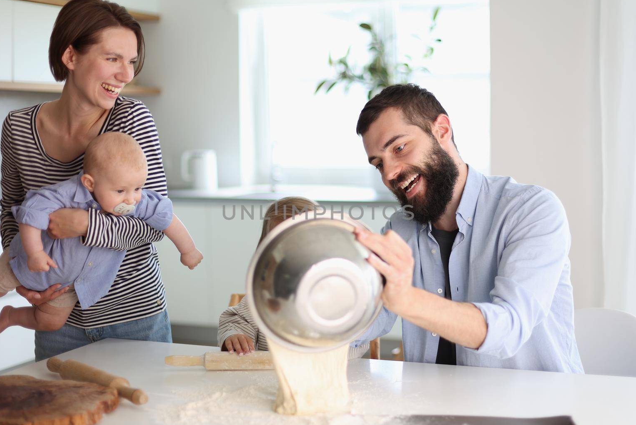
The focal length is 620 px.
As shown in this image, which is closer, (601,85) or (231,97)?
(601,85)

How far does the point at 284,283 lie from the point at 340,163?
9.64 feet

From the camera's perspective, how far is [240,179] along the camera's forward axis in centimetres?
381

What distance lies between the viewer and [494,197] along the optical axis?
1.47 m

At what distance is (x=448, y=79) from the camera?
3.52 metres

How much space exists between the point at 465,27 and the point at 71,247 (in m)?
2.70

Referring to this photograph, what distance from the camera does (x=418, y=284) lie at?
1526 millimetres

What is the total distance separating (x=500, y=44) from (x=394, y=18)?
995 mm

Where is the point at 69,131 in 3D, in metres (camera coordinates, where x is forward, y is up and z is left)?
(1.50, 0.20, 0.61)

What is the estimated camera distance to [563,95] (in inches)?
101

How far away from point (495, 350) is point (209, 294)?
2.52 m

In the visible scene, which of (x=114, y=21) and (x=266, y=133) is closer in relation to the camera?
(x=114, y=21)

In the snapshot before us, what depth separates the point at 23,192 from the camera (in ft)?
5.11

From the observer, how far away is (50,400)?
3.43 feet

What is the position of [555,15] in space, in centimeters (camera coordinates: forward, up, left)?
(253, 81, -97)

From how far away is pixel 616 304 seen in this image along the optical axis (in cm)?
247

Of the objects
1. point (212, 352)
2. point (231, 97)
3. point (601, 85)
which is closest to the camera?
point (212, 352)

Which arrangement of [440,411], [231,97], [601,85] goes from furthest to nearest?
[231,97] → [601,85] → [440,411]

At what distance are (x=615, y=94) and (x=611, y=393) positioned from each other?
167cm

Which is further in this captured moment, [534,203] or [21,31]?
[21,31]

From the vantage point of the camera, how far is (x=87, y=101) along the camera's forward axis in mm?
1467

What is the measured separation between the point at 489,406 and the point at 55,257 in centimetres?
99

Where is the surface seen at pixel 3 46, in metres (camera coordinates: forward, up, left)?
(2.89, 0.78, 1.47)
